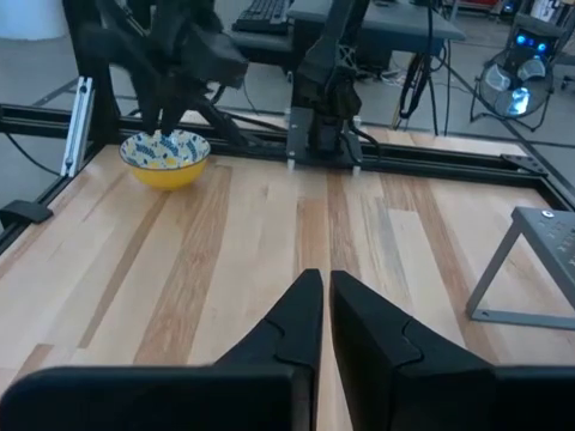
The camera sees the spot at column 165, row 222 at a depth of 49.2 cm.
From the viewpoint of this photo, the spot at column 97, row 78 is 58.0 cm away.
The depth of the spot at column 345, row 62 is 56.3 cm.
The distance from the camera to the spot at column 261, row 220 is 51.0 cm.
Checking the spot at column 361, row 34 against the spot at column 35, row 214, the one with less depth is the spot at column 35, row 214.
The depth of the spot at column 18, row 38 is 363.2 cm.
A straight line from the spot at column 361, row 34 to the spot at column 35, row 214 would be 88.6 cm long.
